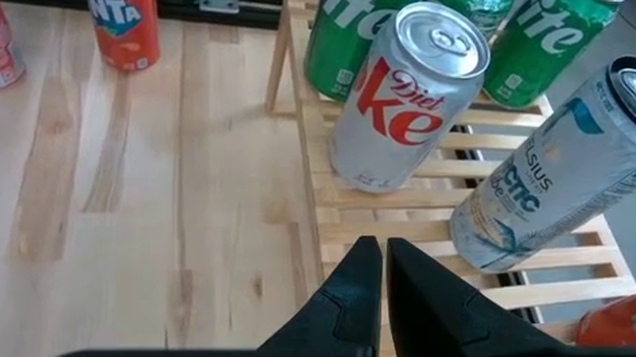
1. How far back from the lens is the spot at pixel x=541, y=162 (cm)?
22 cm
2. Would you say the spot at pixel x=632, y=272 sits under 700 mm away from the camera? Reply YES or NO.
NO
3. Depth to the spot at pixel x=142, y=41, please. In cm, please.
50 cm
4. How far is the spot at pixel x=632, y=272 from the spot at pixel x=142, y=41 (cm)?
187 cm
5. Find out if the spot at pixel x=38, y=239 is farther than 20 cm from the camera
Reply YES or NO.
YES
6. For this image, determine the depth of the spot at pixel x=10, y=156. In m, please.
0.44 m
